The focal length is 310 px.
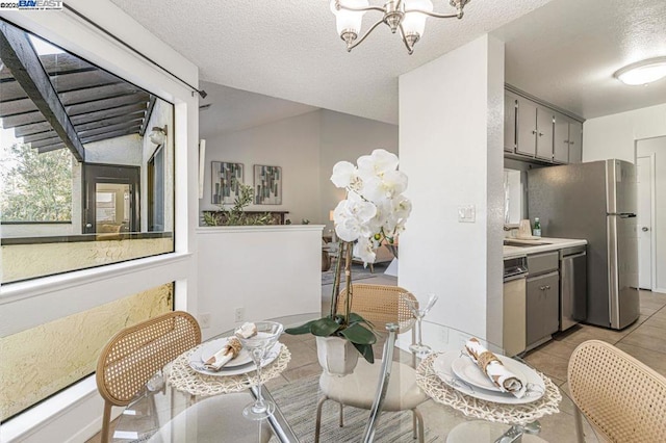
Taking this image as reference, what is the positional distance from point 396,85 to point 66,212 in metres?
2.56

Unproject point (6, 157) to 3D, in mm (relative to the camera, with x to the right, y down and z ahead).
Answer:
(-1439, -282, 1357)

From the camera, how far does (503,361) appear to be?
3.31 ft

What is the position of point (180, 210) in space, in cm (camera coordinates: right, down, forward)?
(-118, -8, 237)

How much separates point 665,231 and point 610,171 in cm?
224

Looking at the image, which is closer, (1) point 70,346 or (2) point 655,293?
(1) point 70,346

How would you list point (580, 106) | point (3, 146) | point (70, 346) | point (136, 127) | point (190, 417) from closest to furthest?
point (190, 417), point (3, 146), point (70, 346), point (136, 127), point (580, 106)

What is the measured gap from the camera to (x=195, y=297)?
243 cm

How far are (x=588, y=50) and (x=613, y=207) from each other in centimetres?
154

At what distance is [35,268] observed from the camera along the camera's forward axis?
4.70 ft

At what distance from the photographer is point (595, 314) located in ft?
9.92

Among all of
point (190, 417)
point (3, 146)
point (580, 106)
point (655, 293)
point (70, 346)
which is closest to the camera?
point (190, 417)

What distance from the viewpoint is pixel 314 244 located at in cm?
344

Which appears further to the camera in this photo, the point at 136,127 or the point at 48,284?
the point at 136,127

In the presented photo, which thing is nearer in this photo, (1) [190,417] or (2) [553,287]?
(1) [190,417]

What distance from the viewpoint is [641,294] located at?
4121 mm

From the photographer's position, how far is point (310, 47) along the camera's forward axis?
2.11 metres

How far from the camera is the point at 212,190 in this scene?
6.95 m

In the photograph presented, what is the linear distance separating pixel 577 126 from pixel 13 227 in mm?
5028

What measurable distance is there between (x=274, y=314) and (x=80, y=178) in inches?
78.7

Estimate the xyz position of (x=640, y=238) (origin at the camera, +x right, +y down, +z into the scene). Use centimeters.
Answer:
(426, 24, 426)

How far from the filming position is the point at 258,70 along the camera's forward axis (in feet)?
8.08

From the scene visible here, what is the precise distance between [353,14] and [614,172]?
3.01 m
